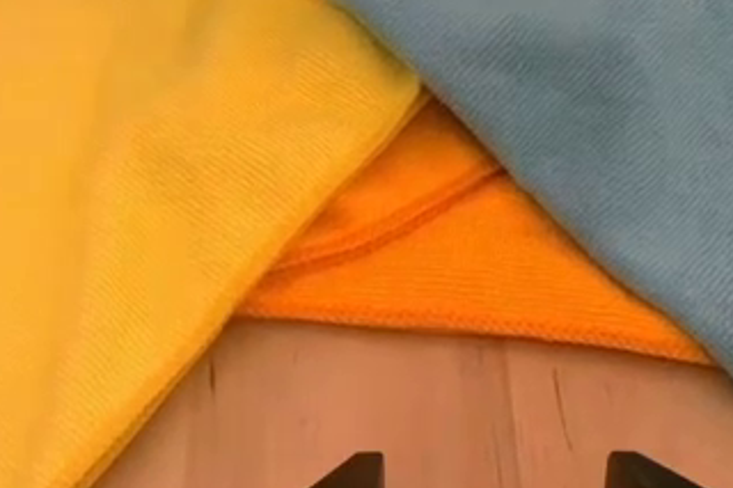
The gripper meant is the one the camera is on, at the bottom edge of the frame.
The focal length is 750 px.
Lateral shift needed to align the end effector with the orange towel @ (443, 246)? (Unit: centimetres) No need to be exact. Don't use digits.
Left by one centimetre.
fingertips to the orange towel @ (443, 246), forward component along the tool axis only? (Unit: centimetres) No need to be exact. Don't use digits.
Fourteen centimetres.
